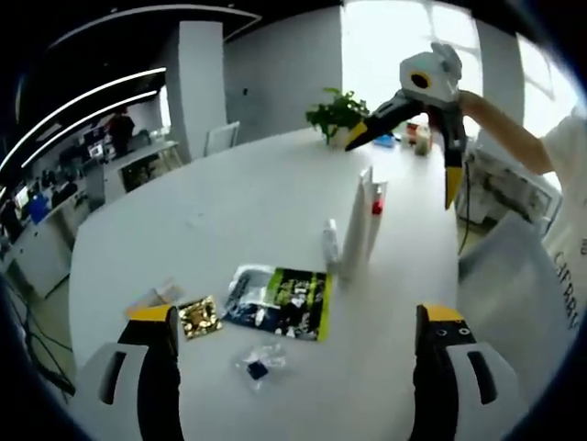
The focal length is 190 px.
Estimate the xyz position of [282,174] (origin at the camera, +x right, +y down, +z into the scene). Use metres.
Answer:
(-0.056, -0.164, 0.685)

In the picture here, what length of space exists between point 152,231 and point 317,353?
493mm

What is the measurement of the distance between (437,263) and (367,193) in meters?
0.263

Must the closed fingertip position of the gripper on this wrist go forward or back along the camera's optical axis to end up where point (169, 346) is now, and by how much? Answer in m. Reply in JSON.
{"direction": "back", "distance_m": 0.065}

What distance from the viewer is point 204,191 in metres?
0.598

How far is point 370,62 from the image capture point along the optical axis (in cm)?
165.8

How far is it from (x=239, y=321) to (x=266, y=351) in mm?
60

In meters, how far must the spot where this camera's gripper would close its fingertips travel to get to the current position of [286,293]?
0.168

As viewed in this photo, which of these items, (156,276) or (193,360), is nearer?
(193,360)

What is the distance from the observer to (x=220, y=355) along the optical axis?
0.196m

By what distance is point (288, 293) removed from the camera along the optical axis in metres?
0.280

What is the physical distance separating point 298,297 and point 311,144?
96.6 cm

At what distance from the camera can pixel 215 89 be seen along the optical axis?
7.468 feet

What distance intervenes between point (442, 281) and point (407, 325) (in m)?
0.124

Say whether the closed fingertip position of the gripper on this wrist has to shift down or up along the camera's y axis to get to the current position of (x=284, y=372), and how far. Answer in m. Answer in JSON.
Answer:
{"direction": "down", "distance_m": 0.133}

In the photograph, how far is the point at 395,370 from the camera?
16.7cm

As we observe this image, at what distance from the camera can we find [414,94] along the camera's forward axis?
0.589 ft

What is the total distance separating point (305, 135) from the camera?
4.328 ft

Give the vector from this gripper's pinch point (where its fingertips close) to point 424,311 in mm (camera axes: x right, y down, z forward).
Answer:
(75, 2, -40)

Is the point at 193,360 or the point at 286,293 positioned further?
the point at 286,293

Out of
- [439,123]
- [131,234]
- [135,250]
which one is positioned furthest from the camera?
[131,234]

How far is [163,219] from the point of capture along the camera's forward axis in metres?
0.469

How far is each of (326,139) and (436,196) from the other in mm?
646

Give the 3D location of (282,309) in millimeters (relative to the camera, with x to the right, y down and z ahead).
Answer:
(-21, 128, 259)

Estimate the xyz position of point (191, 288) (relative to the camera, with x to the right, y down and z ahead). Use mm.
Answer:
(-184, 117, 286)

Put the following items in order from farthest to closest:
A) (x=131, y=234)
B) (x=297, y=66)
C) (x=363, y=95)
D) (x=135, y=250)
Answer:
(x=297, y=66), (x=363, y=95), (x=131, y=234), (x=135, y=250)

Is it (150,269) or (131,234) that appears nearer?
(150,269)
